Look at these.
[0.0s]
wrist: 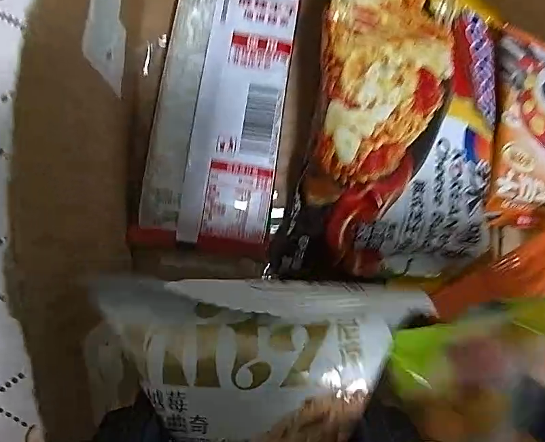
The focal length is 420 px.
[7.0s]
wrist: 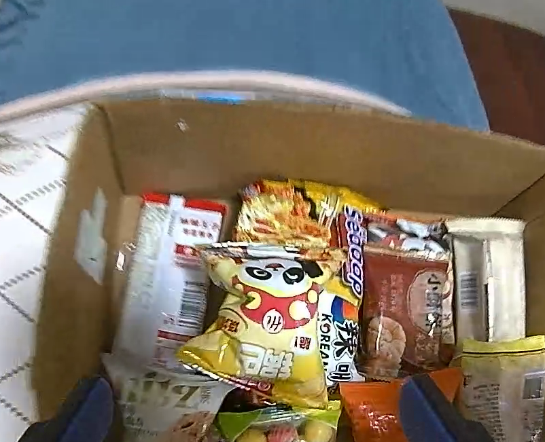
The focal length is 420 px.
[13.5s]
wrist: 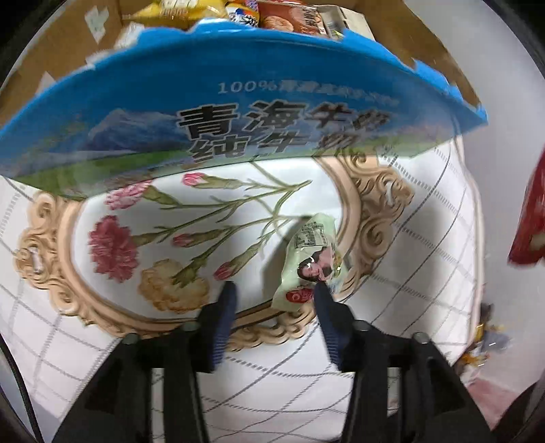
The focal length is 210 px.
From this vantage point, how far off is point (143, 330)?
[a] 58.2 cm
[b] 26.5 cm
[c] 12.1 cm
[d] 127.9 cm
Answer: [c]
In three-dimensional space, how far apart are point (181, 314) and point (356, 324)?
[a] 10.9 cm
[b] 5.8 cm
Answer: [a]
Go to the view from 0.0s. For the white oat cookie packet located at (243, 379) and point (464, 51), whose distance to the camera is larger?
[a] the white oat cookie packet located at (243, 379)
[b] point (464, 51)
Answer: [b]
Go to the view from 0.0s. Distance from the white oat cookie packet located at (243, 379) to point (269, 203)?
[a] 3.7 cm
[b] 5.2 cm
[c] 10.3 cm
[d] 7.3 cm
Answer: [c]
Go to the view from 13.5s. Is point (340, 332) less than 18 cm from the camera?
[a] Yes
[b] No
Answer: [a]
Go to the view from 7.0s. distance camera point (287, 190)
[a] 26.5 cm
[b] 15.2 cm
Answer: [a]
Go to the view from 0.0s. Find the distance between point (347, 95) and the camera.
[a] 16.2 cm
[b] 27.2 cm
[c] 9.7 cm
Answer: [a]
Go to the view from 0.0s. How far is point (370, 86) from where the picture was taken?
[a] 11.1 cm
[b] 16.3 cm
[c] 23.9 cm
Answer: [b]
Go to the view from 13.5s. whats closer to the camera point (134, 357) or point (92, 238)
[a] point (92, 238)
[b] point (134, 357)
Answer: [b]
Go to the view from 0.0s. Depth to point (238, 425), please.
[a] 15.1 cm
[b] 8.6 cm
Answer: [b]
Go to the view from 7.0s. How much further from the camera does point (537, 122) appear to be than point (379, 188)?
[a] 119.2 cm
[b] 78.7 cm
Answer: [a]
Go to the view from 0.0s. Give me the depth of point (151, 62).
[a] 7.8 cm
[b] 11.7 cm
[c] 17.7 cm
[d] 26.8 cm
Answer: [c]
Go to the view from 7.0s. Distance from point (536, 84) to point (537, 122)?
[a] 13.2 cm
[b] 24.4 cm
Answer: [b]
